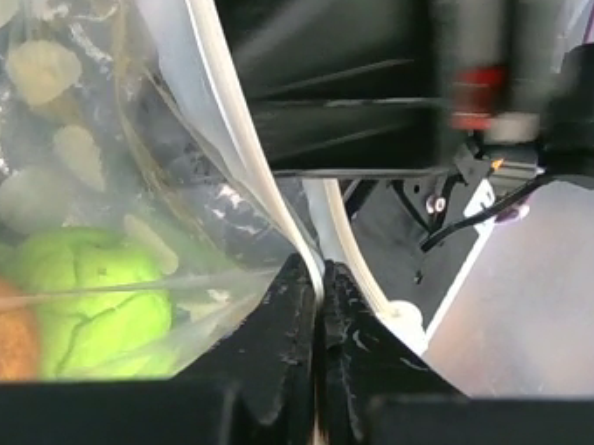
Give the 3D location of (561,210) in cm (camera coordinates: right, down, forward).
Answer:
(24.3, -1.1, 61.2)

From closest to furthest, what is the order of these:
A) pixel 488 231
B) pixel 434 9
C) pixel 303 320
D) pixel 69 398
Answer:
pixel 69 398 < pixel 303 320 < pixel 434 9 < pixel 488 231

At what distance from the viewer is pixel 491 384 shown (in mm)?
577

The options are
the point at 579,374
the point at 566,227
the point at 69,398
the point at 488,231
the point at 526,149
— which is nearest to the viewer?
the point at 69,398

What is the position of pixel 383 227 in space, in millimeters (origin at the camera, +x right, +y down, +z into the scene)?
(59, 3, 460)

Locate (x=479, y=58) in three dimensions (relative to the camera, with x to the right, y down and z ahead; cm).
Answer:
(4.0, -3.6, 14.5)

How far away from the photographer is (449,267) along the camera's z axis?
1.682ft

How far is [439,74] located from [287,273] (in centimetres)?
5.9

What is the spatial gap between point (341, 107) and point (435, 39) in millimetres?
28

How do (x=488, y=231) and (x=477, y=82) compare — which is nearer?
(x=477, y=82)

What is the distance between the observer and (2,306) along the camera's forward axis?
23.7 cm

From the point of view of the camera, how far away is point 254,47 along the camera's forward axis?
0.472ft

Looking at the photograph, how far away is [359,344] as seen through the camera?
0.310ft

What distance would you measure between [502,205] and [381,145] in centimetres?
37.4

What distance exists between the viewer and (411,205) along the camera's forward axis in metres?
0.47

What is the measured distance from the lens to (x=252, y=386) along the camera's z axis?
0.08 meters

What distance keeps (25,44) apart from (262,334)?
0.632 feet

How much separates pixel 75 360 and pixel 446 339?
1.151 ft

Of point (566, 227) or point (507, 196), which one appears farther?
point (566, 227)

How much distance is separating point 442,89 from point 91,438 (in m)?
0.13

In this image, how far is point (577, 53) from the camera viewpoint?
415 mm

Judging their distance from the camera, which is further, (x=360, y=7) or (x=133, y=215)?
(x=133, y=215)

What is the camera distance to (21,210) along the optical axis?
251mm
